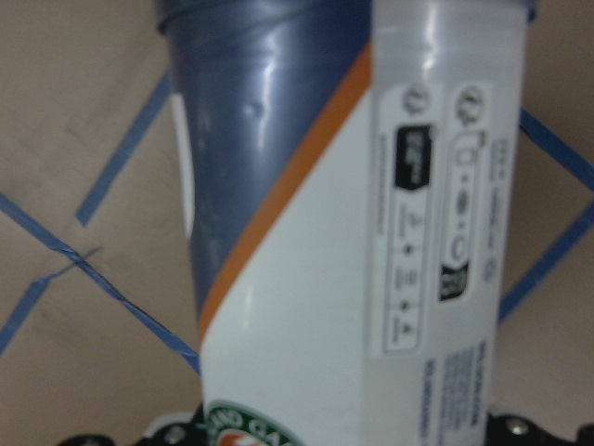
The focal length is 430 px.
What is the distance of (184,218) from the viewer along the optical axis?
26.9 cm

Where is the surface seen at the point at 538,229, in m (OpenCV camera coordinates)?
(0.139, 0.003, 0.248)

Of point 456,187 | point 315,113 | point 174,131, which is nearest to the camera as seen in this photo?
point 315,113

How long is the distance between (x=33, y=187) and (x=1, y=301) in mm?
85

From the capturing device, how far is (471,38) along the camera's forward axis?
8.8cm

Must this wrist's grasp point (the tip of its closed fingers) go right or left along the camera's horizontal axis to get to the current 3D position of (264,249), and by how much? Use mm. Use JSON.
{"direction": "left", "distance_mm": 18}

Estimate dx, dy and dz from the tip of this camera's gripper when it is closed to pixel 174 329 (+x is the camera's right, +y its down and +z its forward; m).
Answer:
(-0.093, 0.011, 0.123)

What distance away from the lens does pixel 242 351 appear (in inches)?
3.15

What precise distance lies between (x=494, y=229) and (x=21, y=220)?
28.9cm

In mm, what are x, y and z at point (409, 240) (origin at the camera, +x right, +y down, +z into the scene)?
(19, 3, 75)

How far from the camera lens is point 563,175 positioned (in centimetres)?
24.2

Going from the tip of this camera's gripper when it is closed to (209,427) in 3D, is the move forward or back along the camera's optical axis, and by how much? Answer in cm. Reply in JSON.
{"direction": "back", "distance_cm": 6.5}

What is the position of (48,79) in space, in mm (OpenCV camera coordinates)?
(-152, -88, 262)

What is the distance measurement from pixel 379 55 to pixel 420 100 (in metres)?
0.011

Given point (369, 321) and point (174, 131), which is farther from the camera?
point (174, 131)

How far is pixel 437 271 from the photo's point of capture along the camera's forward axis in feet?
0.294

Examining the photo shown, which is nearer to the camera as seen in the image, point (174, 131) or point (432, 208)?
point (432, 208)

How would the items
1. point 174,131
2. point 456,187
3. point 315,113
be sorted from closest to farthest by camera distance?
point 315,113 < point 456,187 < point 174,131

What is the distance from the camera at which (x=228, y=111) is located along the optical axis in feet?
0.240

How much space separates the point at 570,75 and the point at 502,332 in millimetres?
151

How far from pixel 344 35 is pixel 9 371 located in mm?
341

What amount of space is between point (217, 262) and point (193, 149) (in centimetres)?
2.2

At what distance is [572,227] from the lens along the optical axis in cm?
24.6

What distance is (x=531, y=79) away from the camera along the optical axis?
0.235 meters

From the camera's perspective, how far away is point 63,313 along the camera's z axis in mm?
289

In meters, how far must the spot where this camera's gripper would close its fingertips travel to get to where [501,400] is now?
0.167

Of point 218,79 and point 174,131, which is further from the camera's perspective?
point 174,131
